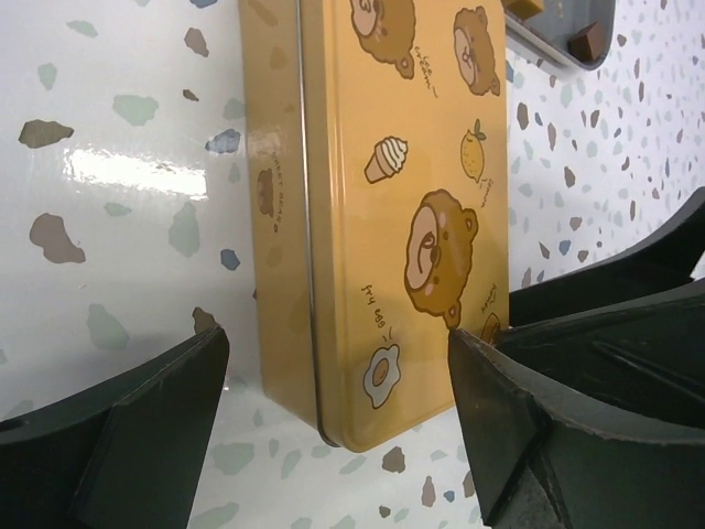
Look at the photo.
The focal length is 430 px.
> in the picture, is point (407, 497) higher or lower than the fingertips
Lower.
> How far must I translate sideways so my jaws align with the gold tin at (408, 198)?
1.0 inches right.
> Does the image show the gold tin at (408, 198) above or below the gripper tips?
Above.
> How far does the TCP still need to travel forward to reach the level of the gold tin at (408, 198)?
1.8 inches.
